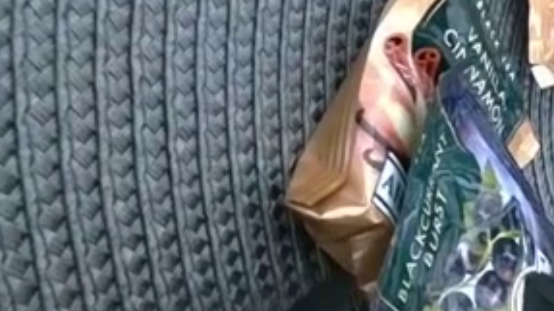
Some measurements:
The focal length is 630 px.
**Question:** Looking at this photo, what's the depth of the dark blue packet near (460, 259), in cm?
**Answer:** The dark blue packet near (460, 259) sits about 12.6 cm away.

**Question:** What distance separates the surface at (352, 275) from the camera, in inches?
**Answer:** Roughly 4.4 in.

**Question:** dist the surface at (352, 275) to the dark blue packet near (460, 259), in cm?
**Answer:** My estimate is 2.9 cm.

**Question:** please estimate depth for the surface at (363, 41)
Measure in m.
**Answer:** The surface at (363, 41) sits about 0.127 m away.

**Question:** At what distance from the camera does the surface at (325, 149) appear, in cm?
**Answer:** 11.3 cm or so.

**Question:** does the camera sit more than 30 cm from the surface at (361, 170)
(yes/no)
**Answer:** no

